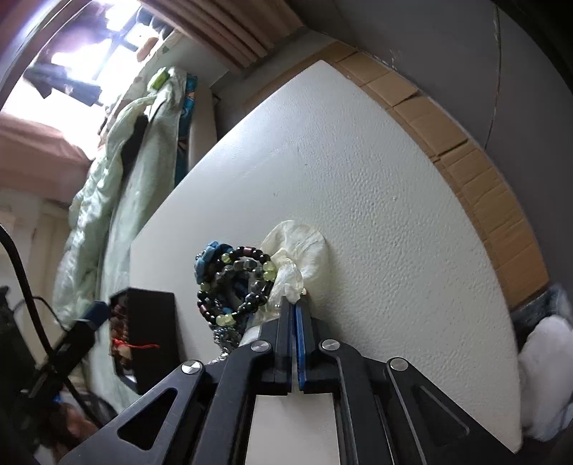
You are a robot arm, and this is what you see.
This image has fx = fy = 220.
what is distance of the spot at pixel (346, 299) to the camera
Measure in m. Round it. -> 0.12 meters
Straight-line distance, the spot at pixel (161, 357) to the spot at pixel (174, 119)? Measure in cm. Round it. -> 84 centimeters
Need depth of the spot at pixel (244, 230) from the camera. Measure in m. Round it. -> 0.17 meters
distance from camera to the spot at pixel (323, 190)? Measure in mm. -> 137 millimeters
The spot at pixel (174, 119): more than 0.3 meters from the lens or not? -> yes
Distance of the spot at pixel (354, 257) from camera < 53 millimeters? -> no
